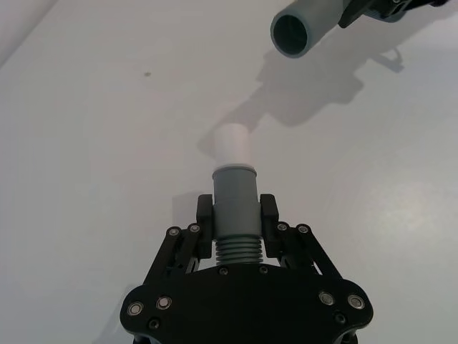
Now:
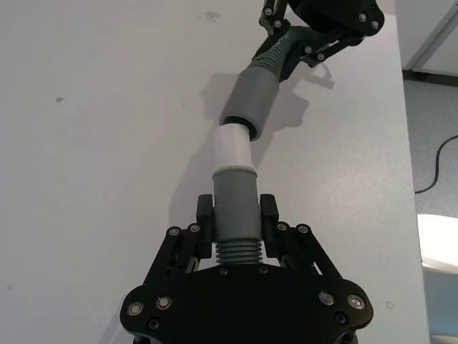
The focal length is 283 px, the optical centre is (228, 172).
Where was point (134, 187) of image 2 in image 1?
[205, 162]
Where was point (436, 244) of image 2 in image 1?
out of view
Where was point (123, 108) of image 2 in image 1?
[202, 88]
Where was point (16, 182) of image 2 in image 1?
[105, 144]
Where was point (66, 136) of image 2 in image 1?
[150, 109]
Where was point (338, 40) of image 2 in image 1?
moved
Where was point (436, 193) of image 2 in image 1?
out of view
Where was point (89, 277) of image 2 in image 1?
[157, 237]
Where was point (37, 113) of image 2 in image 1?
[128, 86]
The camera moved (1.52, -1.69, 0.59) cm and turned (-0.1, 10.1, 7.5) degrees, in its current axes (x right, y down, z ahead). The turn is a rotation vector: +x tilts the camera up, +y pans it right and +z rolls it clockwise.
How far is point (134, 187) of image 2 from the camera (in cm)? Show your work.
Same point in image 1: (205, 162)
Lens distortion: small
Corrected for the turn = (205, 162) rotated by (0.1, -10.1, -7.5) degrees = (152, 168)
Shift in y = 168 - 187 = -19 px
Pixels from centre = 168 - 172 = -4 px
Depth = (focal length · move down - pixels from centre · move ahead) / shift = (283 · (-1.69) - (-4) · 0.59) / (-19) = (-478.27 - (-2.36)) / (-19) = -475.91 / (-19) = 25.0 cm
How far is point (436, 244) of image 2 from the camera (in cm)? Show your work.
Same point in image 1: out of view, so can't triangulate
Estimated depth ≈ 74.6 cm
